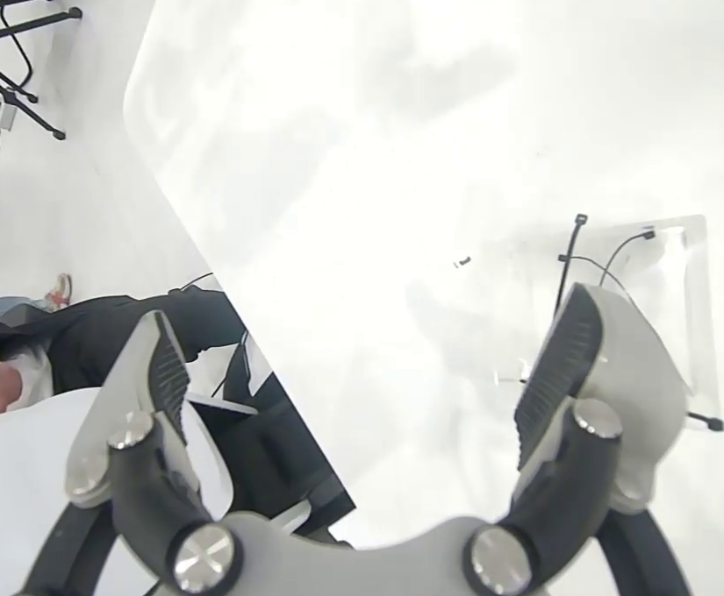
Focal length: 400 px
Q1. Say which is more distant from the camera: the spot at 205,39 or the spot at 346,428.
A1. The spot at 205,39 is more distant.

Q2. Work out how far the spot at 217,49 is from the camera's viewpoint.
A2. Around 38.9 centimetres.

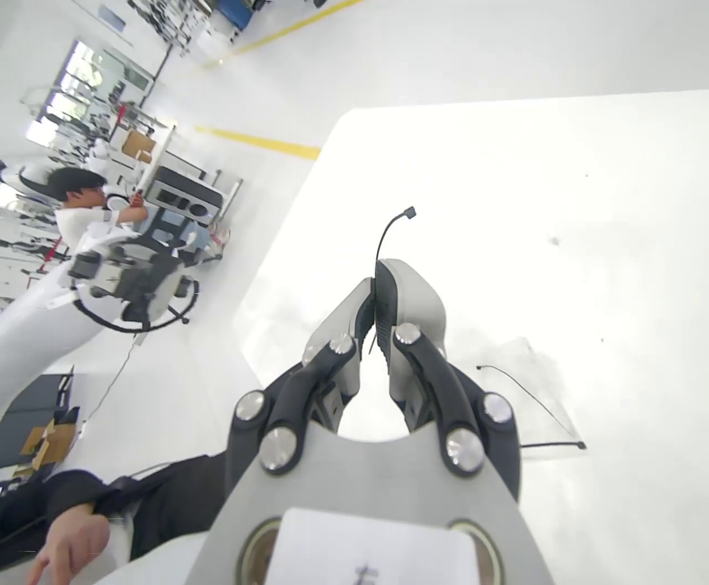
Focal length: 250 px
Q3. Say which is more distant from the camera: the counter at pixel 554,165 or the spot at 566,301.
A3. The counter at pixel 554,165 is more distant.

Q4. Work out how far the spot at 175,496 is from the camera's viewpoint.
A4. Around 69.1 centimetres.

